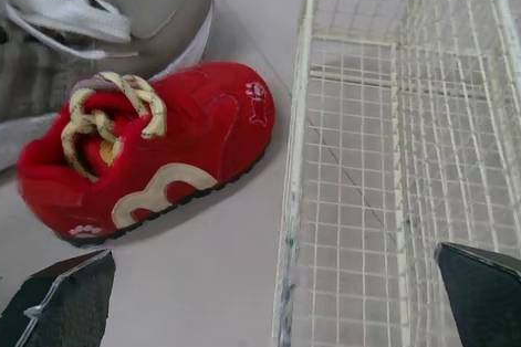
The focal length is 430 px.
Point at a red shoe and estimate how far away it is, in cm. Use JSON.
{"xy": [133, 147], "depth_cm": 21.1}
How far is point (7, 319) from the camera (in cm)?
6.6
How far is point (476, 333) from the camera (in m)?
0.084
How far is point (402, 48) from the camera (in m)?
0.320
